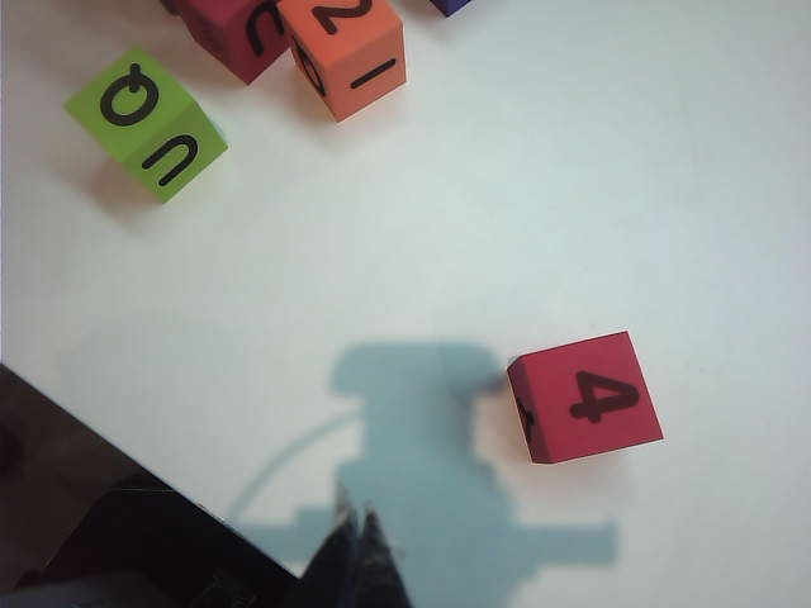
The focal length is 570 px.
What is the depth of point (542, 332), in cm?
31.7
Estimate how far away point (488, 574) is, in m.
0.29
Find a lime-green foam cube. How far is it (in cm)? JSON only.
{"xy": [140, 113], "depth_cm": 30.0}
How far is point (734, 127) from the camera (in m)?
0.34
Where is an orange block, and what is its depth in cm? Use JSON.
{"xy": [347, 47], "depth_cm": 30.5}
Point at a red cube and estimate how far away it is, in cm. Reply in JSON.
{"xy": [584, 404], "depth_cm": 25.8}
